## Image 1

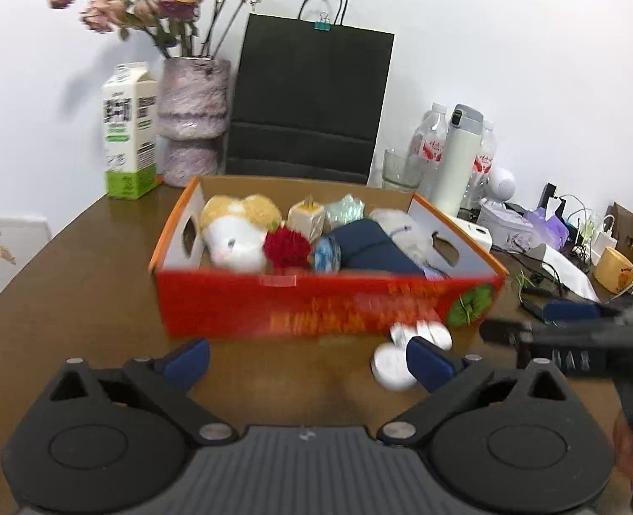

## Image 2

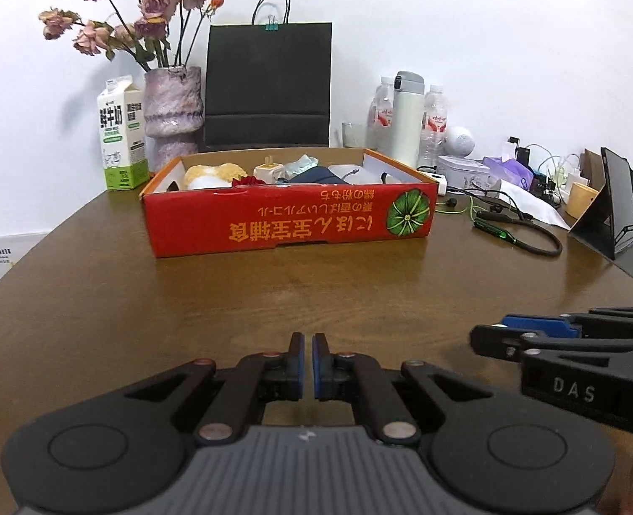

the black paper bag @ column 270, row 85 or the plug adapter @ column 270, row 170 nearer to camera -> plug adapter
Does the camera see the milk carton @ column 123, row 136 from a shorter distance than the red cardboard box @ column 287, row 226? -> Nope.
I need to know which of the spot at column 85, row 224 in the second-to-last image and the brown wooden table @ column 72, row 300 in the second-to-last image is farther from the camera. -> spot at column 85, row 224 in the second-to-last image
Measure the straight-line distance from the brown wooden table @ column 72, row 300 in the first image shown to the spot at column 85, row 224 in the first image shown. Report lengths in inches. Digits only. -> 7.3
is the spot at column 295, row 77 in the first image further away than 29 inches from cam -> Nope.
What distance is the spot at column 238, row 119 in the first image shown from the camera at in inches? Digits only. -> 19.4
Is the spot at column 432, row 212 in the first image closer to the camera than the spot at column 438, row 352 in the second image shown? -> Nope.
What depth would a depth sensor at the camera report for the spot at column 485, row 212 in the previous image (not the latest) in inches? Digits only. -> 21.5
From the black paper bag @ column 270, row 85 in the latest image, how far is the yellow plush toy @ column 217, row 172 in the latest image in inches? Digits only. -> 10.3
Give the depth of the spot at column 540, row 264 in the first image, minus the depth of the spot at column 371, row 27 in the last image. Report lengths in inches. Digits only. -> -4.7
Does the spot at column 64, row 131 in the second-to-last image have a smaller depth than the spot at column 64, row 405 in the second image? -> Nope.
